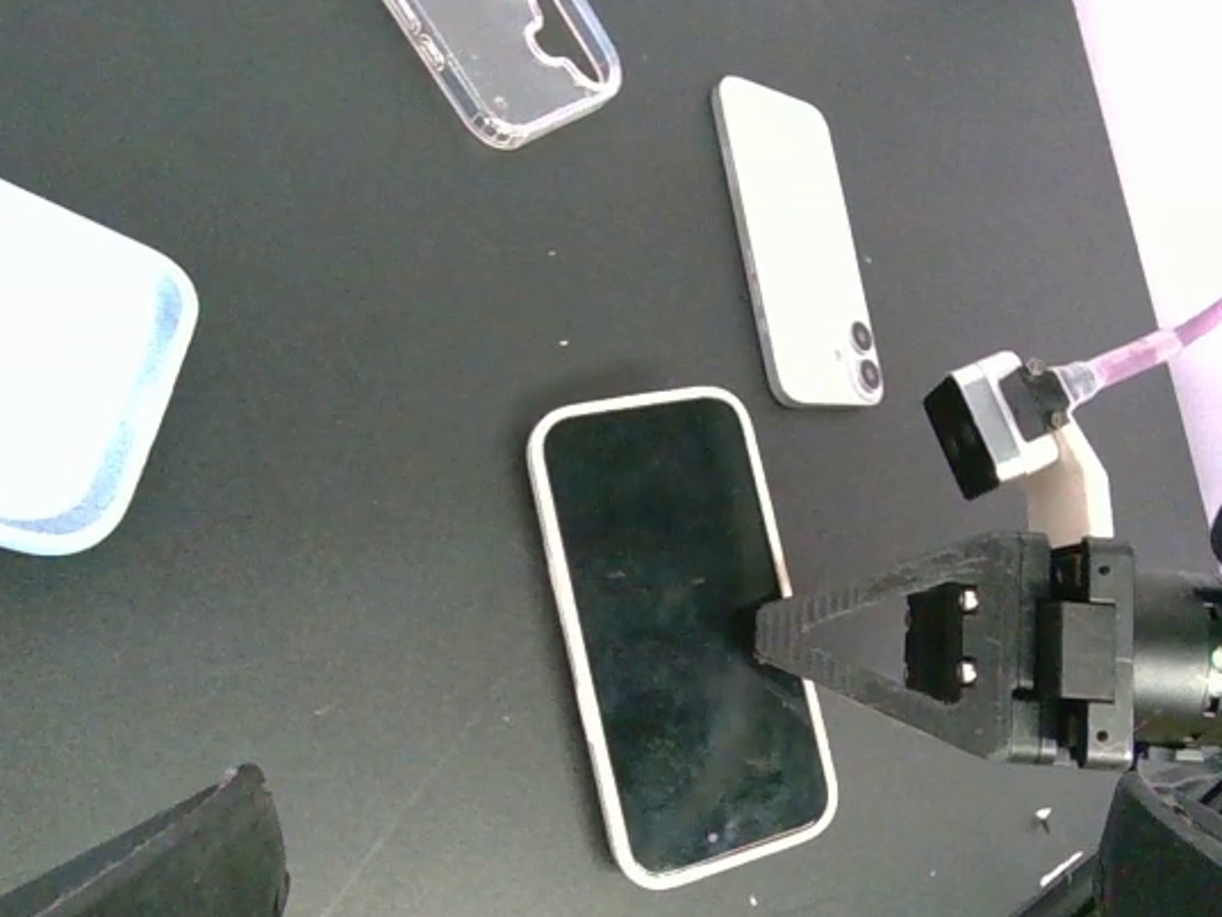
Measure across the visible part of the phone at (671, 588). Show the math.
Physical size ~ 15.9 cm
Edges: (629, 397), (734, 866)
Size in the image = sqrt((734 - 629)**2 + (866 - 397)**2) = 481 px
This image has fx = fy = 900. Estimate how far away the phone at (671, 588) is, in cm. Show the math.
Depth = focal length * physical size / size in the image = 900 * 15.9 / 481 = 29.8 cm
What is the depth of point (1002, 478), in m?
0.270
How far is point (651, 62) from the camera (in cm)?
35.8
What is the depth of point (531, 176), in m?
0.305
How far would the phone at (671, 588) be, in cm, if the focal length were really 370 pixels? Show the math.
Depth = focal length * physical size / size in the image = 370 * 15.9 / 481 = 12.2 cm
